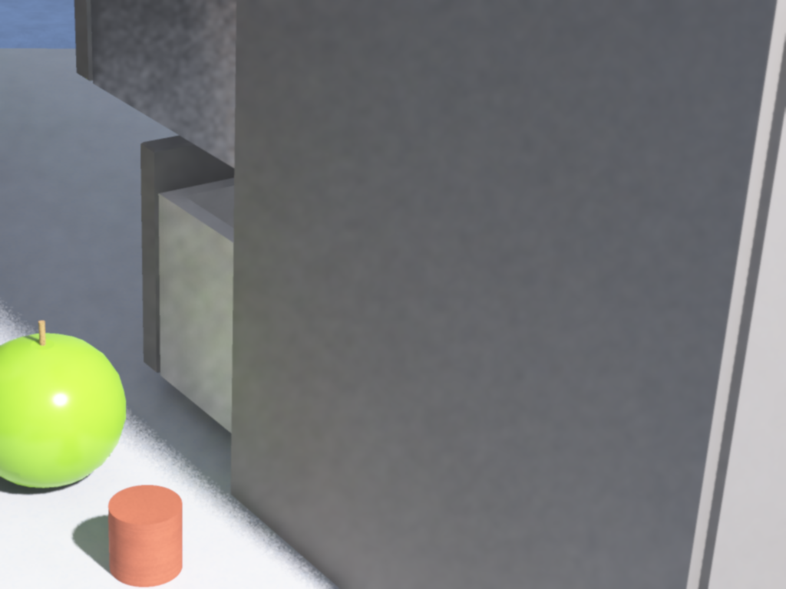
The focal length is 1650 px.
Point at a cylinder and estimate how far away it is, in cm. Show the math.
Position in the image: (145, 535)
Edge pixels: (109, 536), (182, 536)
Apparent size = 182 - 109 = 73 px
Real size ~ 2.7 cm
Depth = focal length * real size / apparent size = 1650 * 2.7 / 73 = 61.0 cm
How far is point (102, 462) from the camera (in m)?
0.670
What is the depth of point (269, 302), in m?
0.618
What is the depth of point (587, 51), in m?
0.449
